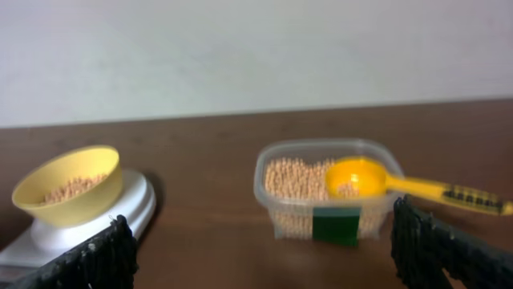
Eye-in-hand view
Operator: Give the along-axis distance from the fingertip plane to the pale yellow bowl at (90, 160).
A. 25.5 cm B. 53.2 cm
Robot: A
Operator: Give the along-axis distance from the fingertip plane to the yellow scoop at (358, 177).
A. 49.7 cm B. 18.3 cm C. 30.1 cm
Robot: B
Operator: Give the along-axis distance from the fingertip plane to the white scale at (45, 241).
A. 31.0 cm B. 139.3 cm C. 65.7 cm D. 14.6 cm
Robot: D
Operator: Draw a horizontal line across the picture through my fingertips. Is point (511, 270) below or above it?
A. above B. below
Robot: B
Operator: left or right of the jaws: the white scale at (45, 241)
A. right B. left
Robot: B
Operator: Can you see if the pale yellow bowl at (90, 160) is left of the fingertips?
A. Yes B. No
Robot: A
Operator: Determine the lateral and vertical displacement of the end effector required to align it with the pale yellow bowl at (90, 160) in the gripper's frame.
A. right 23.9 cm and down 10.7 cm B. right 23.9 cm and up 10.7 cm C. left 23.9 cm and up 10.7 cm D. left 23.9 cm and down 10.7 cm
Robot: D
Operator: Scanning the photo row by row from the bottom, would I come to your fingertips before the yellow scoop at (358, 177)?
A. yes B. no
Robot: A
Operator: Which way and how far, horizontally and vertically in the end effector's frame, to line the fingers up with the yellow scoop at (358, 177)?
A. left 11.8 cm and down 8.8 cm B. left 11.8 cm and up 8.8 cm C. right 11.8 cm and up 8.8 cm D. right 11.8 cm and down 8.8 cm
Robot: D
